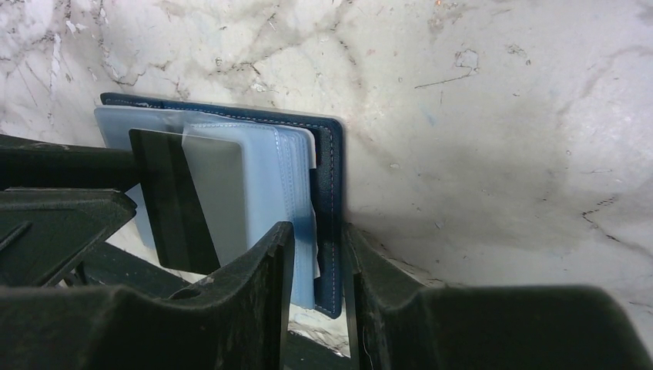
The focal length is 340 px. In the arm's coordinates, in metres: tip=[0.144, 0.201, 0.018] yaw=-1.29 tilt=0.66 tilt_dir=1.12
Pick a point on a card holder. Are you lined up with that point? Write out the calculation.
Card holder: at (325, 127)
Spot straight below the gripper: (316, 229)
Offset right in the picture ≈ 0.003 m
Offset up in the picture ≈ 0.046 m
Picture right, in the arm's axes = (cos(yaw), sin(yaw)) = (cos(-1.29), sin(-1.29)) = (0.277, -0.961)
Picture up, in the arm's axes = (-sin(yaw), cos(yaw)) = (0.961, 0.277)
Move = offset right * picture right + offset up * picture up = 0.003 * (0.277, -0.961) + 0.046 * (0.961, 0.277) = (0.045, 0.010) m
Target = tip + move = (0.144, 0.201) + (0.045, 0.010) = (0.189, 0.211) m
Distance to move = sqrt(0.045^2 + 0.010^2) = 0.046 m
Lined up (within 0.02 m)? 0.046 >= 0.02, so no
